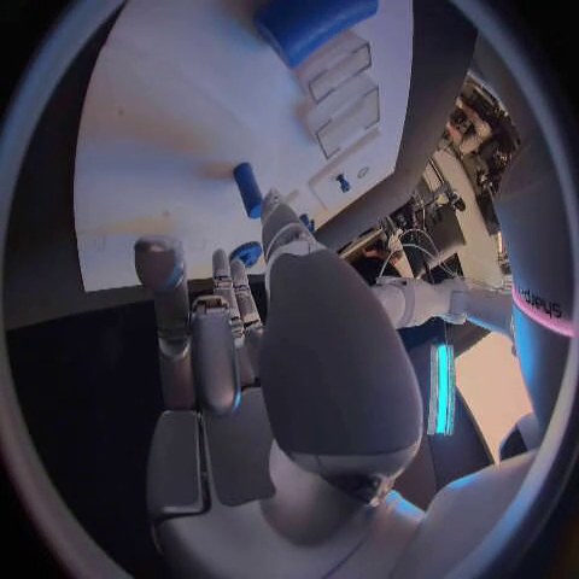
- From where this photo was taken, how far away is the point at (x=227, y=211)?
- 6.6 in
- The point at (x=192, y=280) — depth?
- 10.5 in
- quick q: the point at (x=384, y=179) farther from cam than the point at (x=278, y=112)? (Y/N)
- Y
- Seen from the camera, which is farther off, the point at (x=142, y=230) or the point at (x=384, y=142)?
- the point at (x=384, y=142)
